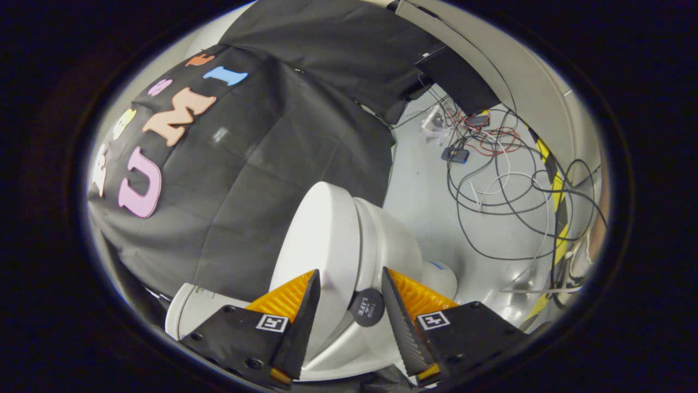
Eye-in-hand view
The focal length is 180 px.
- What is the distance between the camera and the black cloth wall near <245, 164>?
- 61.8 centimeters
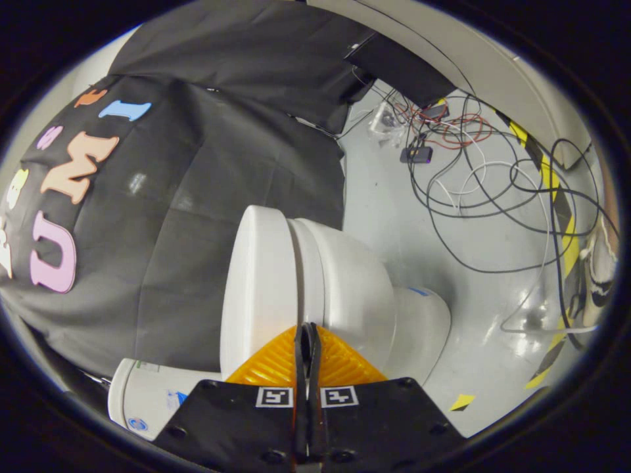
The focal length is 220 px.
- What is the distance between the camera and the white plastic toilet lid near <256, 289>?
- 13.5 centimeters
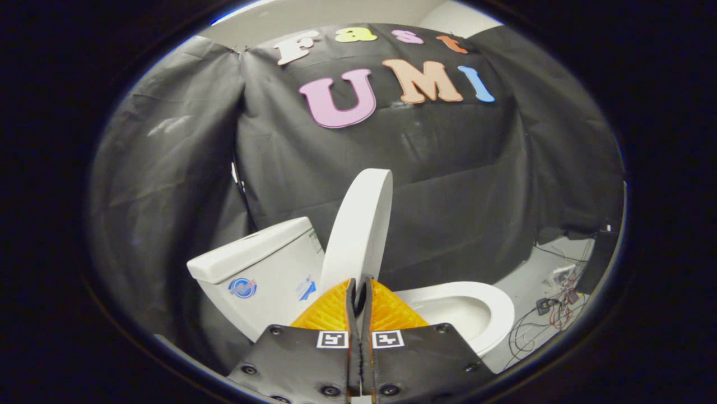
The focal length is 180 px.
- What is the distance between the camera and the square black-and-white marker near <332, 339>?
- 5.9 centimeters
